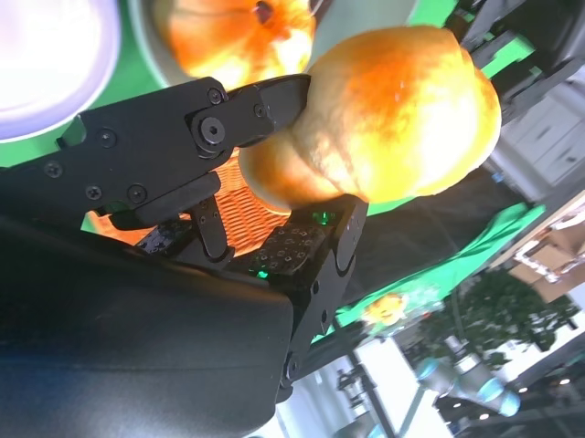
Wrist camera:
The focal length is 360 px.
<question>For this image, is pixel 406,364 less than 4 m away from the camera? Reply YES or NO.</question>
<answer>YES</answer>
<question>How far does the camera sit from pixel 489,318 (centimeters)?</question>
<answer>roughly 386 cm</answer>
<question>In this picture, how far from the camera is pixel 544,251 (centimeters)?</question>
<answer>roughly 189 cm</answer>
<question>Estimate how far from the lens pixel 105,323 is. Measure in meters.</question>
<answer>roughly 0.06 m</answer>
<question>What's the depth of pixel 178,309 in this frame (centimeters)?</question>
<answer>roughly 8 cm</answer>
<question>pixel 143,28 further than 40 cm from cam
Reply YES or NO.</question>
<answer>NO</answer>
